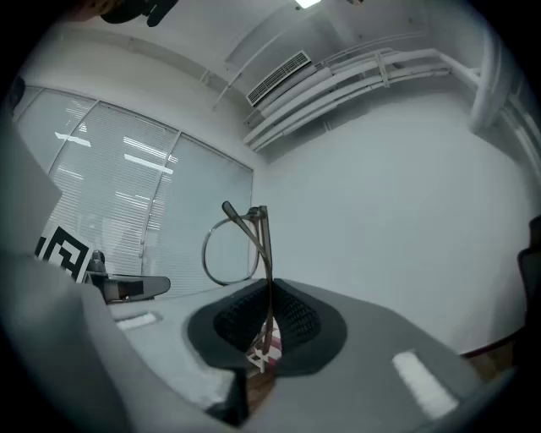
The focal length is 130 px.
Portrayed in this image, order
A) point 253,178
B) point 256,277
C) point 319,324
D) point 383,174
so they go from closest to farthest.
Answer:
point 319,324 < point 383,174 < point 256,277 < point 253,178

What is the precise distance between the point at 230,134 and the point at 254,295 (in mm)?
1973

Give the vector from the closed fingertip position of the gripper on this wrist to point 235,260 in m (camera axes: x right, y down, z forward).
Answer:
(-0.393, 0.428, 1.239)

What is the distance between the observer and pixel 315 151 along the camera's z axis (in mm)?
1437

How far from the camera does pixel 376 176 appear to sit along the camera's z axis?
0.938 meters

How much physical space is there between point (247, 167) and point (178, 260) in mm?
1393

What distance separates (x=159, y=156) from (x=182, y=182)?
1.107ft

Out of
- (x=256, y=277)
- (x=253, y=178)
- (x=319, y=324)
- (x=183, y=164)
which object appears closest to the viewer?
(x=319, y=324)

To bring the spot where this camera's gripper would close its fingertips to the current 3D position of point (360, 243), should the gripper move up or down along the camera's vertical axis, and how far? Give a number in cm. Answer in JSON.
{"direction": "down", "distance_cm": 18.0}

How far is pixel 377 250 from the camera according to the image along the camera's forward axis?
2.763ft

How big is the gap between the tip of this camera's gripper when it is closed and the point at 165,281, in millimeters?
174

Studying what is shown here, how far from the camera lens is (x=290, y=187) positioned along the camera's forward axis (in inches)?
62.82

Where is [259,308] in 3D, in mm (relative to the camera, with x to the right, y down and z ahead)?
(-10, 77, 93)

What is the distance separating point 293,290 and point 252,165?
188.0 centimetres

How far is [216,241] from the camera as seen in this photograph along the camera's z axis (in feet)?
4.030

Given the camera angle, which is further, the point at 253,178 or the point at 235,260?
the point at 253,178

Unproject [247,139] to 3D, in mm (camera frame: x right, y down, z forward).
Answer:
(-348, -1100, 1653)

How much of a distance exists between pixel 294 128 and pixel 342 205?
1147 mm

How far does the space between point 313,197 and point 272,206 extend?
59.2cm

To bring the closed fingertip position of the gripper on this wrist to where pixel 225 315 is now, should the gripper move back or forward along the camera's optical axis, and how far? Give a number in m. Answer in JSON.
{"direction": "back", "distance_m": 0.047}

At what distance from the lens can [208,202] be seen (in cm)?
122.8

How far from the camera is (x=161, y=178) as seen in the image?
2.966ft

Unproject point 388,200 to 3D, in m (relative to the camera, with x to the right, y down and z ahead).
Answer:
(0.981, -0.133, 0.847)

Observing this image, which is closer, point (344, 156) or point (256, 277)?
point (344, 156)

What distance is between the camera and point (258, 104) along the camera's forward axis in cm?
126.6

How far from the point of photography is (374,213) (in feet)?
3.005

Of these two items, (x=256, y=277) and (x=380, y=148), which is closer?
(x=380, y=148)
